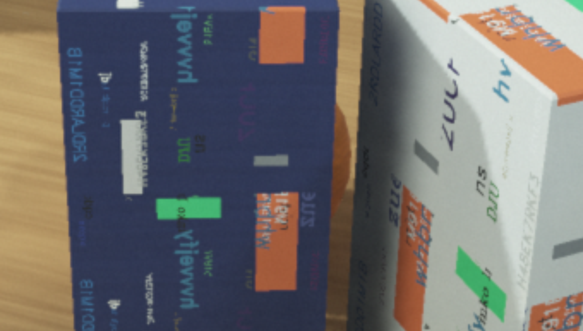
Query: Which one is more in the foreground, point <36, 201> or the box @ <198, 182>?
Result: the box @ <198, 182>
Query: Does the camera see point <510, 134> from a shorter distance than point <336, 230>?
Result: yes
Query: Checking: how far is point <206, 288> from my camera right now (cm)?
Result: around 43.7 centimetres
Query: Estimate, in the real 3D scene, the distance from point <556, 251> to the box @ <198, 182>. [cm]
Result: around 9.6 centimetres
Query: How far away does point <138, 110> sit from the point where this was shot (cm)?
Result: around 40.6 centimetres
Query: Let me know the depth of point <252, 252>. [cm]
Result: around 43.2 centimetres
